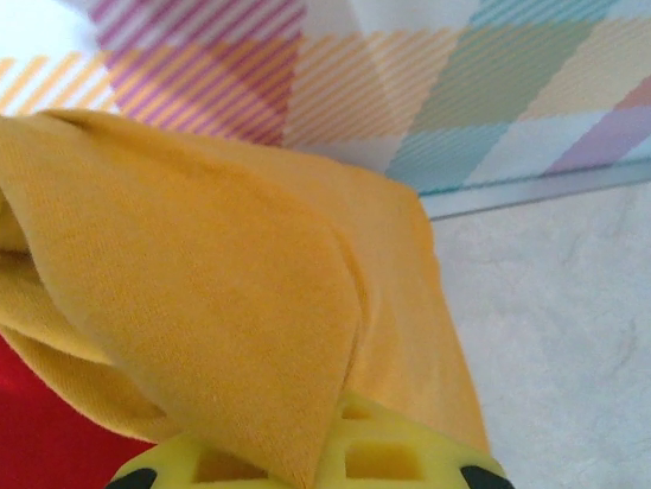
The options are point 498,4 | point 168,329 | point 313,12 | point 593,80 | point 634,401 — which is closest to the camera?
point 168,329

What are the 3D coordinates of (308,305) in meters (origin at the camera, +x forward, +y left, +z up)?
(0.081, 0.003, -0.011)

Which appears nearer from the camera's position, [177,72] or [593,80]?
[177,72]

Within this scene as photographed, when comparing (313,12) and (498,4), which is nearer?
(313,12)

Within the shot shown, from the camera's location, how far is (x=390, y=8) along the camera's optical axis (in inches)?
8.37

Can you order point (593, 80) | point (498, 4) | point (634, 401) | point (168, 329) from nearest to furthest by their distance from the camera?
point (168, 329)
point (498, 4)
point (593, 80)
point (634, 401)

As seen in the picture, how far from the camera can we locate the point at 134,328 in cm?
6.3

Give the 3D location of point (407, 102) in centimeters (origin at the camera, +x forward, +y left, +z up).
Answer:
(28.3, -4.9, 8.6)

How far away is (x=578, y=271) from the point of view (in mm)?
394

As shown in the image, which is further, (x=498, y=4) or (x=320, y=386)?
(x=498, y=4)

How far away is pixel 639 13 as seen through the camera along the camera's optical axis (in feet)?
0.875

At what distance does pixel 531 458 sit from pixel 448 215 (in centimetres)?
18.9

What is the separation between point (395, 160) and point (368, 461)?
0.961ft

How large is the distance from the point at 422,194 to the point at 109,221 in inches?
14.07

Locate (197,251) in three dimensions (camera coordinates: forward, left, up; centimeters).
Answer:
(7.6, 2.1, -0.1)

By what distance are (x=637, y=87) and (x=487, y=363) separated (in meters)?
0.228

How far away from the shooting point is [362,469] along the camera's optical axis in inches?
2.79

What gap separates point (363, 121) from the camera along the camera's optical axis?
0.288m

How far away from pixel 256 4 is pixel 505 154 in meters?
0.264

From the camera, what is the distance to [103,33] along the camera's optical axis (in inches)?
7.11

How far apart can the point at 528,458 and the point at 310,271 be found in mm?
311

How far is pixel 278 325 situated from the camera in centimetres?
7.6

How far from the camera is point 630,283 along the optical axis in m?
0.399
